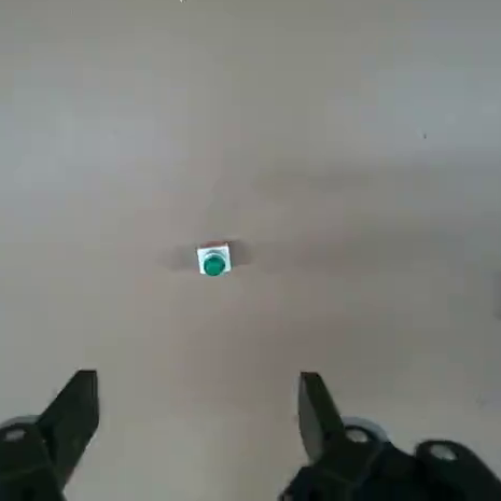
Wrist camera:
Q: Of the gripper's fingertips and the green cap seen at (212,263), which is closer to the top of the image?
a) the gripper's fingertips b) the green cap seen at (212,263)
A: b
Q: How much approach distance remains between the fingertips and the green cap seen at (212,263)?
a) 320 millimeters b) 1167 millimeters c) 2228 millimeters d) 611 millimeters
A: a
